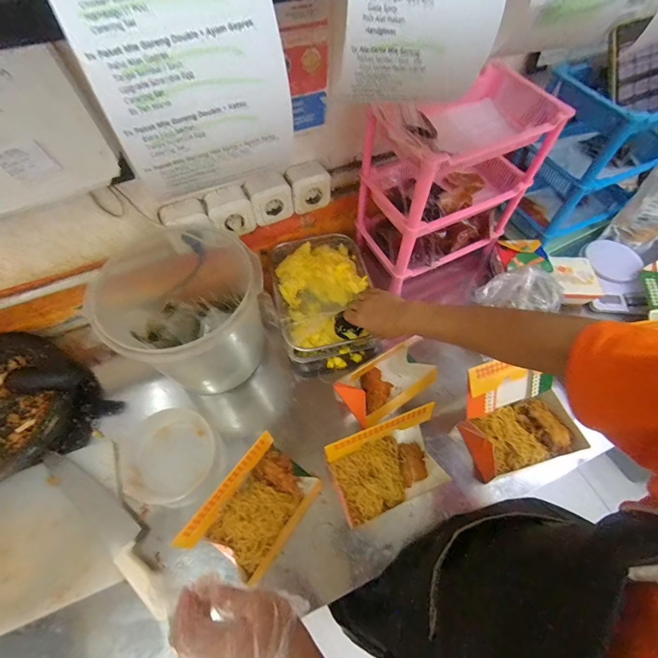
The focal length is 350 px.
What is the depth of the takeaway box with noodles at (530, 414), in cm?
61.1
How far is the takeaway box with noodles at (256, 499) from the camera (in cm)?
52.0
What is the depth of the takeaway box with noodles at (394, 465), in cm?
55.5
